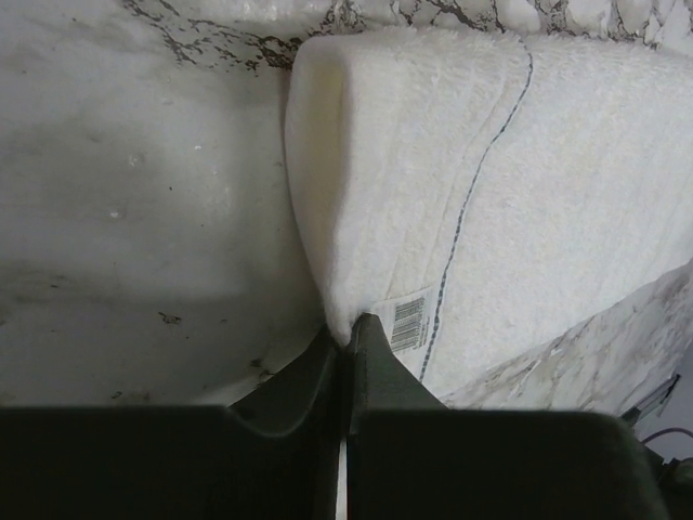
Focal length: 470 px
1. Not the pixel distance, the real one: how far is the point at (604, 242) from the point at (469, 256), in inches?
About 4.7 inches
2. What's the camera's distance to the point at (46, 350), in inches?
About 3.9 inches
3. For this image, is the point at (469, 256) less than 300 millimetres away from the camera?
Yes
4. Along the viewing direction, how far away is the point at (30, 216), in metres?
About 0.087 metres
